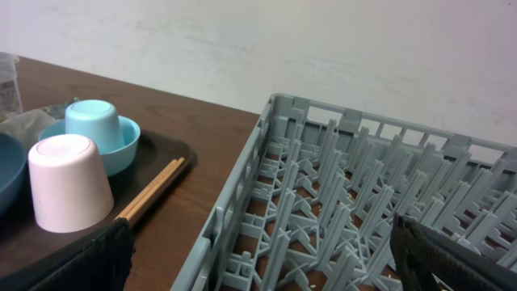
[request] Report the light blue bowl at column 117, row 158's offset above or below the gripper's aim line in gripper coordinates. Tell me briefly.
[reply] It's 0.086 m down.
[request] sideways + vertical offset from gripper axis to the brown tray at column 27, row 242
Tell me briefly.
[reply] It's 0.224 m to the left and 0.122 m down.
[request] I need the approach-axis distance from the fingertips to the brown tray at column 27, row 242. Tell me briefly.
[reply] I'd say 0.118 m.
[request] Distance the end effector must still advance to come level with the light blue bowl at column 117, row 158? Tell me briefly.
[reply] Roughly 0.226 m ahead of the tips.
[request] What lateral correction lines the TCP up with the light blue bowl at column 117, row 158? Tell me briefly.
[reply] 0.181 m to the left, approximately.
